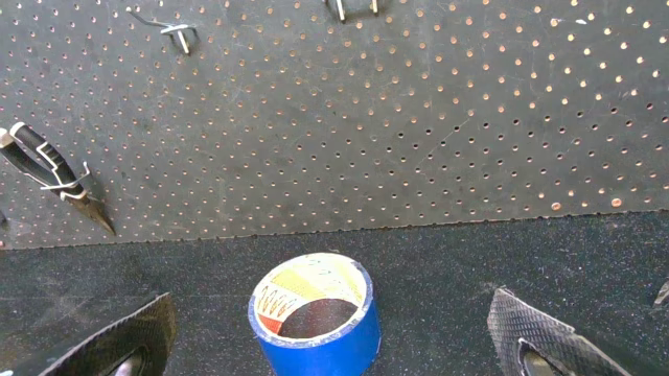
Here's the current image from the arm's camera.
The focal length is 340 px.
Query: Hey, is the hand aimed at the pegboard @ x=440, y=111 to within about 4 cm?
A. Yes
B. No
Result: B. No
